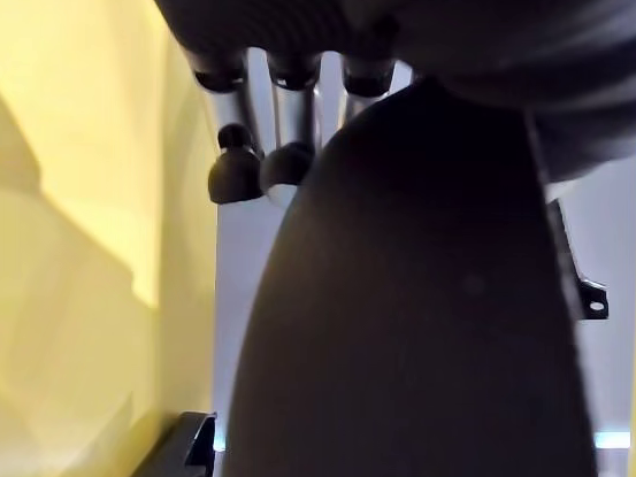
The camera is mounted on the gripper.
Q1. Is the spot at (35,385) further back in the scene than the spot at (193,36)?
a) No b) Yes
A1. b

Q2. depth of the spot at (107,352)
a) 12.3 centimetres b) 17.9 centimetres c) 38.0 centimetres d) 26.1 centimetres
A2. b

Q3. Would you say the spot at (304,74) sits under 26 centimetres away from the camera?
a) No b) Yes
A3. b

Q4. Tell me how far into the scene the spot at (220,108) sits, measured from the camera.
a) 11.8 centimetres b) 7.0 centimetres c) 20.0 centimetres d) 33.9 centimetres
A4. a

Q5. Which is at less depth: the spot at (23,464) or the spot at (147,33)?
a) the spot at (147,33) b) the spot at (23,464)
A5. b

